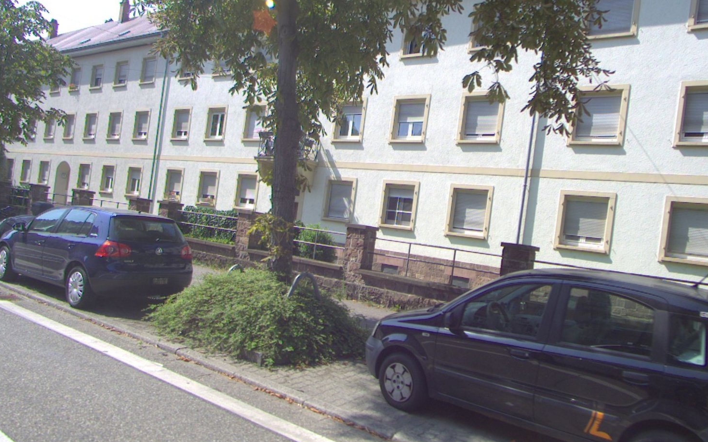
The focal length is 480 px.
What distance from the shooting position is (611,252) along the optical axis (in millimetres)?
12780

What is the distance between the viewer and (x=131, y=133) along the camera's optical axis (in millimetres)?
27751

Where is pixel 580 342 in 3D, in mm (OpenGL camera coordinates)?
(1892, -972, -3798)

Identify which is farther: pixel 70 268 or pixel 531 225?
pixel 531 225

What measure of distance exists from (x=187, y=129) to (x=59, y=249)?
18199 millimetres

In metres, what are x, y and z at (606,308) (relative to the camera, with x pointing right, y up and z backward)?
(2.20, -0.74, -3.97)

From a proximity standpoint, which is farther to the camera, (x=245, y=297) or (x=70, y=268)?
(x=70, y=268)

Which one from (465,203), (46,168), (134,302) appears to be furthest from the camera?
(46,168)

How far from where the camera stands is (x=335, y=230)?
18634 millimetres

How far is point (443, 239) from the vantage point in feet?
52.0

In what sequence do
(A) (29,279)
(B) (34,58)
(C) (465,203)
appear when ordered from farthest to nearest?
(C) (465,203) → (B) (34,58) → (A) (29,279)

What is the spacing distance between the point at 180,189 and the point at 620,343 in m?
23.6

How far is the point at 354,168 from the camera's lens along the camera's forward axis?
723 inches

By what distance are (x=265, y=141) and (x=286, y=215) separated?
14.7 meters

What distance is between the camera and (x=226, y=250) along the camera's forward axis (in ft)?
42.8

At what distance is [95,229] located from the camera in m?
7.50

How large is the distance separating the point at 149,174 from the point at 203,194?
4.53m

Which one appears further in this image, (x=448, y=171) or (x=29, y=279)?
(x=448, y=171)

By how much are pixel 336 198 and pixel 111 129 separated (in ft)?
57.6

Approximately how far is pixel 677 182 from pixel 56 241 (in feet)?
45.7

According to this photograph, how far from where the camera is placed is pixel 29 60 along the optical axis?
12.1 m

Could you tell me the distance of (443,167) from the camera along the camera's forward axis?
53.0 feet

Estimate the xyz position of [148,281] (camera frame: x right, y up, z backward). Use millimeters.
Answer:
(-3134, -903, -7519)
